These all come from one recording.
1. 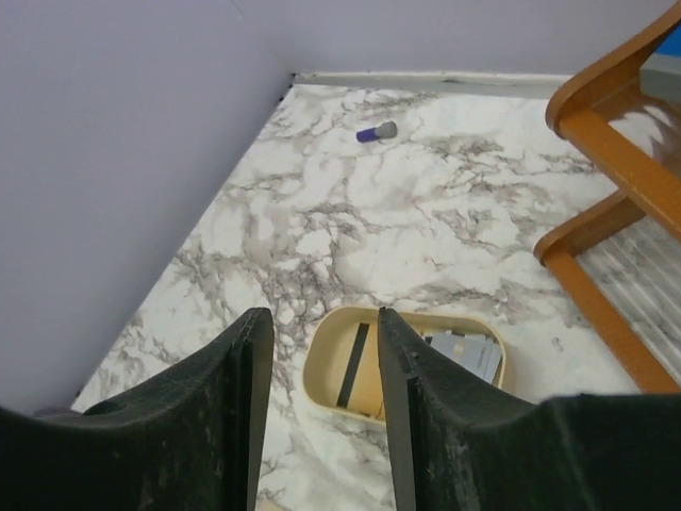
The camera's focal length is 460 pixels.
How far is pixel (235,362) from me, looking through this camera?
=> Approx. 97 mm
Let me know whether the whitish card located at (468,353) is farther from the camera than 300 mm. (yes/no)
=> Yes
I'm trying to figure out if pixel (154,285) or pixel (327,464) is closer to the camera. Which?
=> Pixel (327,464)
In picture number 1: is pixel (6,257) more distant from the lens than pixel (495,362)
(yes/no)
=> Yes
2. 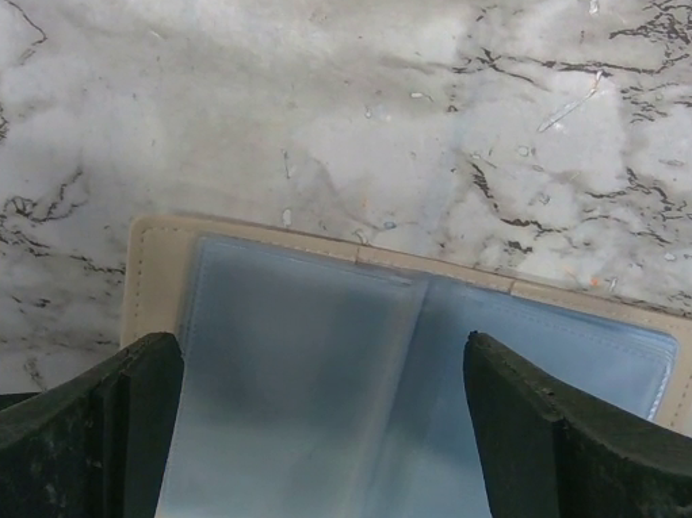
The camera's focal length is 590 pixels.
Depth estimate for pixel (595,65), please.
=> Approx. 146 mm
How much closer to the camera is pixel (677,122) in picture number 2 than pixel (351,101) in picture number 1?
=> 537 mm
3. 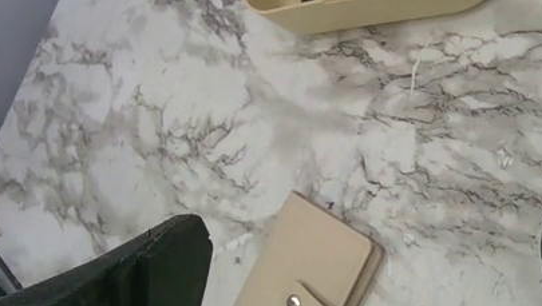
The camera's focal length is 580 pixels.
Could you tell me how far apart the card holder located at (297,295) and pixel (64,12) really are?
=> Approx. 511 mm
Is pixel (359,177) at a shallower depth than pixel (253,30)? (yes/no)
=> Yes
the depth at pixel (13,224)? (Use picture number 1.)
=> Approx. 632 mm
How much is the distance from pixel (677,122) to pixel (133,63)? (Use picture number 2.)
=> Approx. 140 mm
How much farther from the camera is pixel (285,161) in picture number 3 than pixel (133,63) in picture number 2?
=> 241 mm
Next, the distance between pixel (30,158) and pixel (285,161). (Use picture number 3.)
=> Approx. 378 mm
